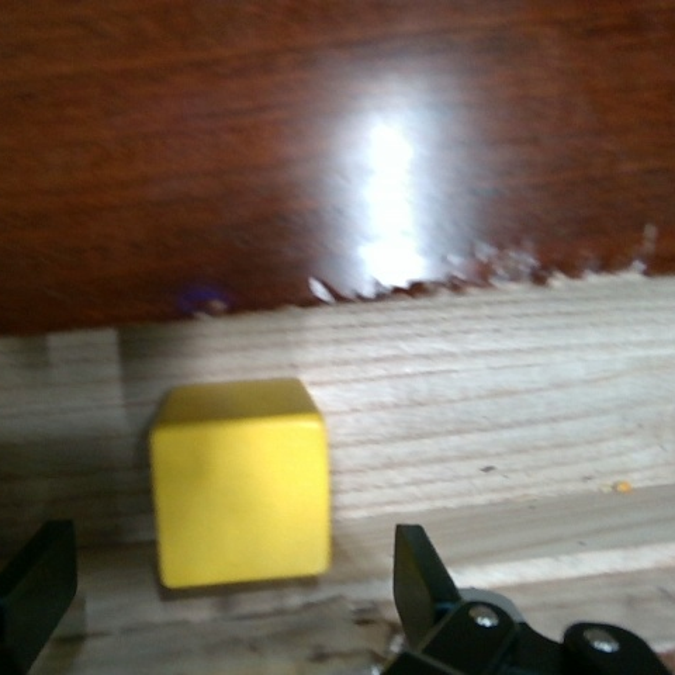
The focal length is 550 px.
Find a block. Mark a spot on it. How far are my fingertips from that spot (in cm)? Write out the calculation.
Where the fingertips would meet: at (240, 537), depth ≈ 16.4 cm
Block: at (241, 483), depth ≈ 16.2 cm
Forward = object depth - fingertip depth = 16.2 - 16.4 = -0.2 cm
Right of the fingertips ≈ 0.0 cm
Down from the fingertips ≈ -1.7 cm
Total distance = sqrt(forward^2 + right^2 + down^2) = sqrt((-0.2)^2 + 0.0^2 + (-1.7)^2) = 1.7 cm
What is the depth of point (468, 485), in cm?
21.7
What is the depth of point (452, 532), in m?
0.20
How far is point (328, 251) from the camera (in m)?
0.11
